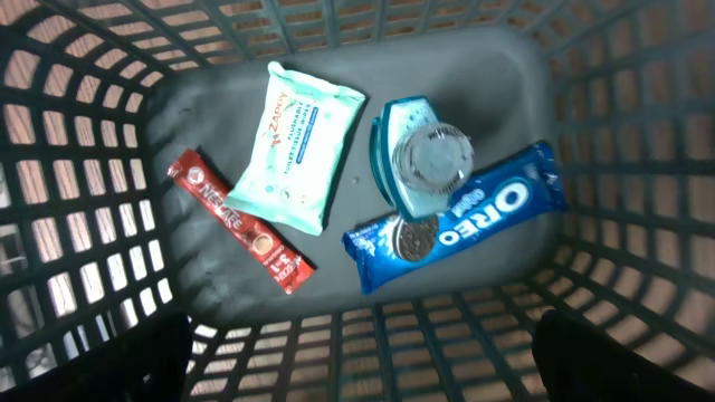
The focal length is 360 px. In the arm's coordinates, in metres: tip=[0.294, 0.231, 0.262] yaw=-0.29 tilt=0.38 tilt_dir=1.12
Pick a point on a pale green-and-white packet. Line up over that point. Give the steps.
Pale green-and-white packet: at (279, 193)
Where the gripper would land: (342, 217)
Gap right in the image: about -0.054 m
Gap up in the image: about 0.023 m
Image right, in the arm's axes = (cos(yaw), sin(yaw)) = (cos(-0.29), sin(-0.29)) = (0.958, -0.286)
Image up, in the arm's axes = (-sin(yaw), cos(yaw)) = (0.286, 0.958)
Move = gap right * image right + gap up * image up = -0.054 * (0.958, -0.286) + 0.023 * (0.286, 0.958) = (-0.045, 0.037) m
New position = tip + move = (0.294, 0.231) + (-0.045, 0.037) = (0.249, 0.268) m
Distance to move = sqrt((-0.045)^2 + 0.037^2) = 0.058 m
Lined up to begin with (within 0.02 m)? 0.058 >= 0.02, so no
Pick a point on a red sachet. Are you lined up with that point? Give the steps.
Red sachet: at (286, 266)
Where the gripper would land: (342, 217)
Gap right in the image: about -0.051 m
Gap up in the image: about -0.043 m
Image right, in the arm's axes = (cos(yaw), sin(yaw)) = (cos(-0.29), sin(-0.29)) = (0.958, -0.286)
Image up, in the arm's axes = (-sin(yaw), cos(yaw)) = (0.286, 0.958)
Move = gap right * image right + gap up * image up = -0.051 * (0.958, -0.286) + (-0.043) * (0.286, 0.958) = (-0.061, -0.027) m
New position = tip + move = (0.294, 0.231) + (-0.061, -0.027) = (0.233, 0.204) m
Distance to move = sqrt((-0.061)^2 + (-0.027)^2) = 0.067 m
Lined up (within 0.02 m)? 0.067 >= 0.02, so no
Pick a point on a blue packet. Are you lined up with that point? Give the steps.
Blue packet: at (512, 191)
Where the gripper would land: (342, 217)
Gap right in the image: about 0.146 m
Gap up in the image: about 0.026 m
Image right, in the arm's axes = (cos(yaw), sin(yaw)) = (cos(-0.29), sin(-0.29)) = (0.958, -0.286)
Image up, in the arm's axes = (-sin(yaw), cos(yaw)) = (0.286, 0.958)
Move = gap right * image right + gap up * image up = 0.146 * (0.958, -0.286) + 0.026 * (0.286, 0.958) = (0.147, -0.017) m
New position = tip + move = (0.294, 0.231) + (0.147, -0.017) = (0.441, 0.214) m
Distance to move = sqrt(0.147^2 + (-0.017)^2) = 0.148 m
Lined up (within 0.02 m)? 0.148 >= 0.02, so no
